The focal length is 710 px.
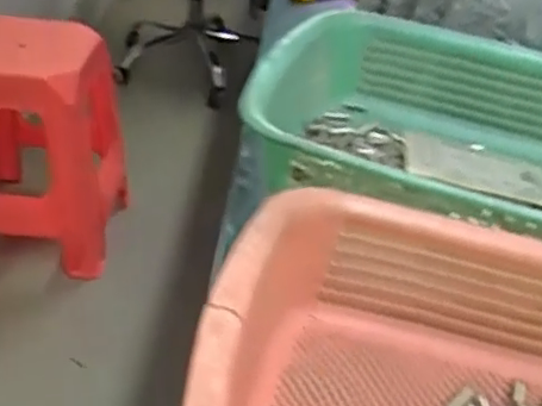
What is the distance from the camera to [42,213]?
1.544m

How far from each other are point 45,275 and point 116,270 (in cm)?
17.3

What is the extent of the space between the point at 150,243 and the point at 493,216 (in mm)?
1422

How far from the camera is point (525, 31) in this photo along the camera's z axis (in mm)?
566

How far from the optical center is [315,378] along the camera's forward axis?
1.216ft

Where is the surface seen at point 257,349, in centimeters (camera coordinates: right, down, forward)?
(-0.7, 7.7, 36.6)

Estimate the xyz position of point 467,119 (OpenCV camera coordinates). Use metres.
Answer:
(0.168, -0.070, 0.620)

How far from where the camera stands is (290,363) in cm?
37.5

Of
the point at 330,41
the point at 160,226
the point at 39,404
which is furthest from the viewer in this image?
the point at 160,226

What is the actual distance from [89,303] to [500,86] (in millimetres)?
1232

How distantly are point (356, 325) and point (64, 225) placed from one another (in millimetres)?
1253

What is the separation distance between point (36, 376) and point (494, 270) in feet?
4.158

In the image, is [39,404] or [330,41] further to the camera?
[39,404]

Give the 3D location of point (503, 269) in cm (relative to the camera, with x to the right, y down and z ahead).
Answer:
(12.9, 3.7, 39.5)

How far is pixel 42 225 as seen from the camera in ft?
5.092

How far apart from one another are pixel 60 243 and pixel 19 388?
0.331 meters

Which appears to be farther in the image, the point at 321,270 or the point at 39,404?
the point at 39,404

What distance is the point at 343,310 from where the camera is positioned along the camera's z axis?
1.330 feet

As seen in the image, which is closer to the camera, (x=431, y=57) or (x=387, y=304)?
(x=387, y=304)

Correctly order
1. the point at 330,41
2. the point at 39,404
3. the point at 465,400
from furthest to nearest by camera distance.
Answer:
1. the point at 39,404
2. the point at 330,41
3. the point at 465,400

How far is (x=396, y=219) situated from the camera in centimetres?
38.7

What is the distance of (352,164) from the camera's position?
16.85 inches

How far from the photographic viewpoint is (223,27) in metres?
2.529
